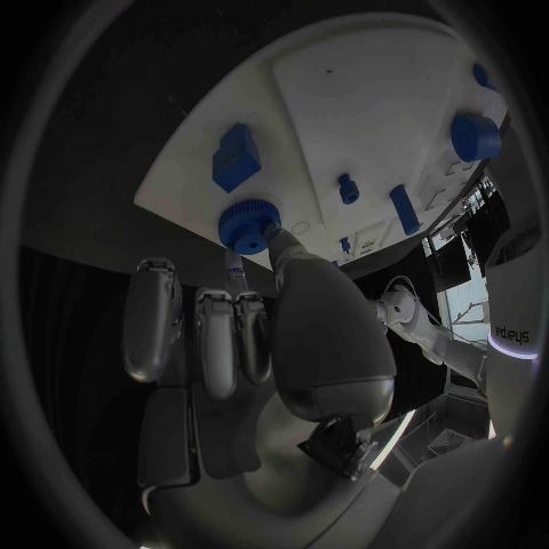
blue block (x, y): (236, 156)
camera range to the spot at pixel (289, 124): 7.0 centimeters
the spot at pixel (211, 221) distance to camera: 13.2 centimeters
